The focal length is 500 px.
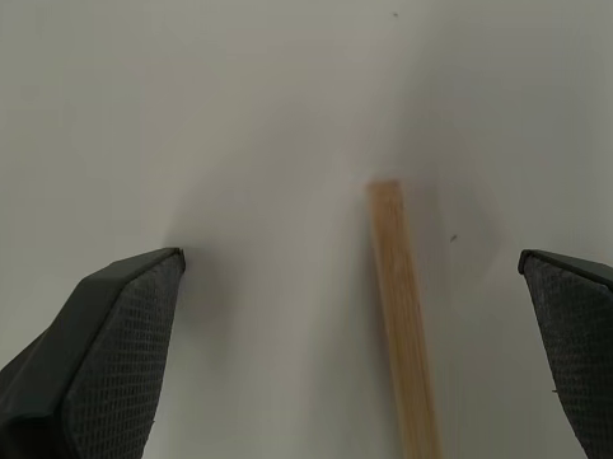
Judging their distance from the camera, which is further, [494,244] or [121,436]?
[494,244]

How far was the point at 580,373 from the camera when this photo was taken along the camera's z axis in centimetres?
8.2

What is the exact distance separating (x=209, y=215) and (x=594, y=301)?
0.074m

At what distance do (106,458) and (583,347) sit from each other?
0.073 meters

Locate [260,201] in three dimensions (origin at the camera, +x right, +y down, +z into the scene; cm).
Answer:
(-1.0, -0.6, 11.0)

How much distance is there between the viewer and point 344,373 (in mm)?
107

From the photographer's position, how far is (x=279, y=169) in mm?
111

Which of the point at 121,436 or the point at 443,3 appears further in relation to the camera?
the point at 443,3

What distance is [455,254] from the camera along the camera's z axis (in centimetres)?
11.1

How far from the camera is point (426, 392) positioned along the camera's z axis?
107 millimetres

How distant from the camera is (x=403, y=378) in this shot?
10.7 centimetres

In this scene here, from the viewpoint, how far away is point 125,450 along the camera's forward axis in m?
0.071

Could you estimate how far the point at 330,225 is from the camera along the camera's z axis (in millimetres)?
110

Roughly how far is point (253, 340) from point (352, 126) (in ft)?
0.170

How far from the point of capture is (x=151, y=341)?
0.083m

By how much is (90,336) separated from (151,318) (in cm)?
2.1

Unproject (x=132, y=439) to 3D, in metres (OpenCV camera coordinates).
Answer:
(-0.026, 0.031, 0.074)

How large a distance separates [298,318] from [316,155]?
0.036m

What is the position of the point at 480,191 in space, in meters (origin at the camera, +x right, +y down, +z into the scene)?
(0.039, -0.009, 0.114)

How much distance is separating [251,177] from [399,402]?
5.8 cm
